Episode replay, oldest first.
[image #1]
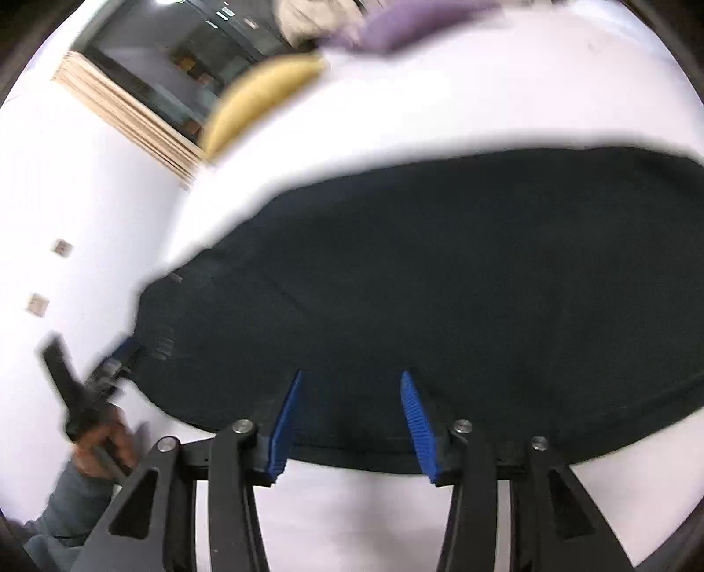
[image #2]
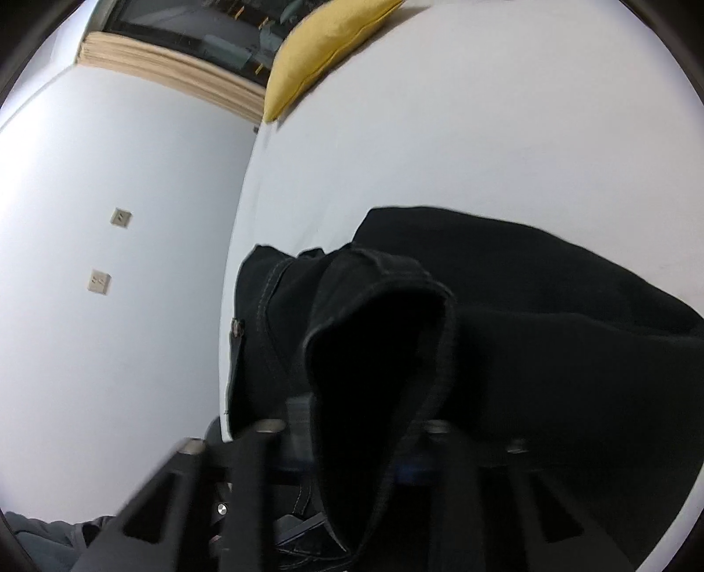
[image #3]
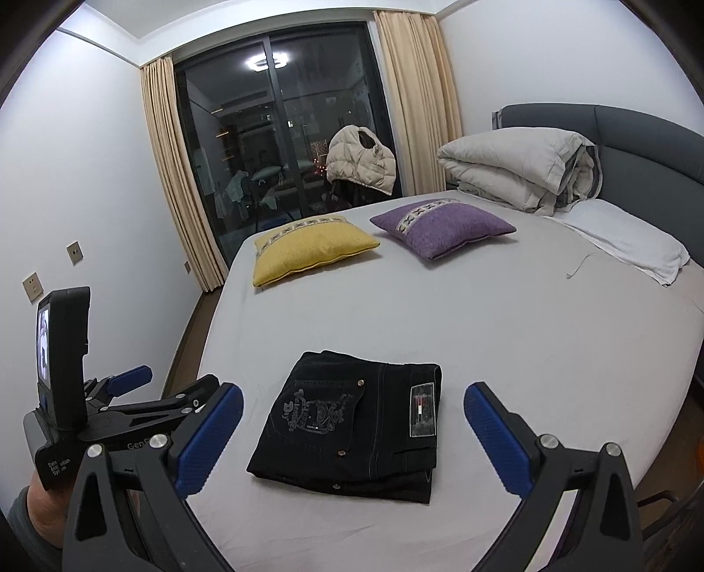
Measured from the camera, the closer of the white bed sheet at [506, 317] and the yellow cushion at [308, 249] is the white bed sheet.
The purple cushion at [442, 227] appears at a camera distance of 77.9cm.
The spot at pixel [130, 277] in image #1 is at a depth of 105.4cm.
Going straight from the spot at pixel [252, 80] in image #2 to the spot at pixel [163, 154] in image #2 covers 97.0cm.
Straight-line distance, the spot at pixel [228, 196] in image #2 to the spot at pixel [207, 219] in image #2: 22.6cm.
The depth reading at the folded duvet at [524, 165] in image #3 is 95.3cm.
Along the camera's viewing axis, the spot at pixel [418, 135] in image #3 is 200.5cm out.
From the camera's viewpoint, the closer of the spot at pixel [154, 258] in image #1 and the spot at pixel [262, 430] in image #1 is the spot at pixel [262, 430] in image #1.
